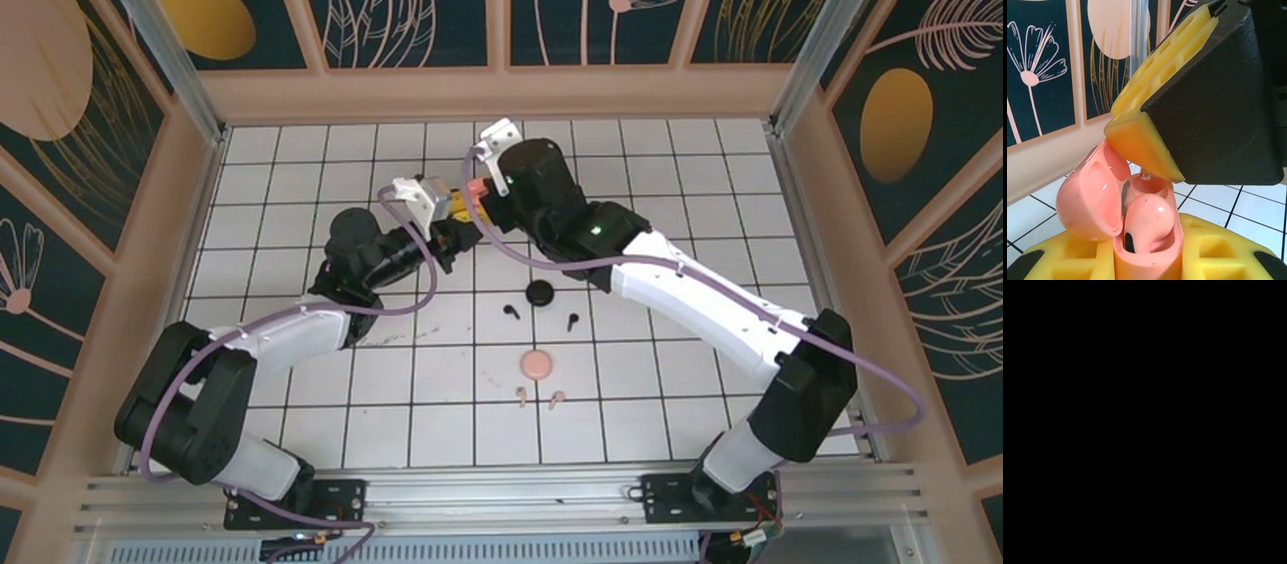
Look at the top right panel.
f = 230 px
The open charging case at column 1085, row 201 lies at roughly 64 millimetres from the camera.
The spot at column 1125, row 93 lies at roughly 111 millimetres from the camera.
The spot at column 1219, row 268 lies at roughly 61 millimetres from the camera.
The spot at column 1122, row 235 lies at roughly 74 millimetres from the camera.
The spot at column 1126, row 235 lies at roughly 71 millimetres from the camera.
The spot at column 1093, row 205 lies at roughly 66 millimetres from the camera.
